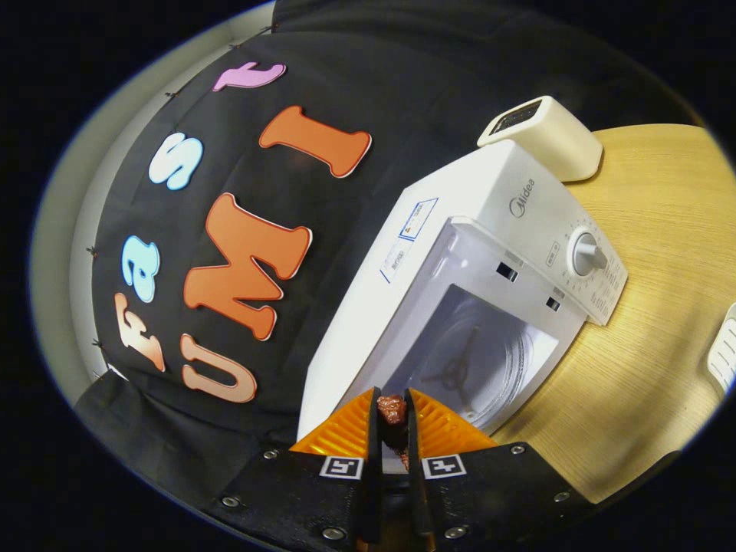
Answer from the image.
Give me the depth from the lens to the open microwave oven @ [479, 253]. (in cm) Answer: about 16.8 cm
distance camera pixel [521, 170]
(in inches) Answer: about 4.9 in
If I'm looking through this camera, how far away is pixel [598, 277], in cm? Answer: about 14.9 cm
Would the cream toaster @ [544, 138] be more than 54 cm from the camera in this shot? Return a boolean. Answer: false
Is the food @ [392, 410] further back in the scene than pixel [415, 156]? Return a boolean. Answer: false
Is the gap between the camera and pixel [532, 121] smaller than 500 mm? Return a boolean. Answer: true
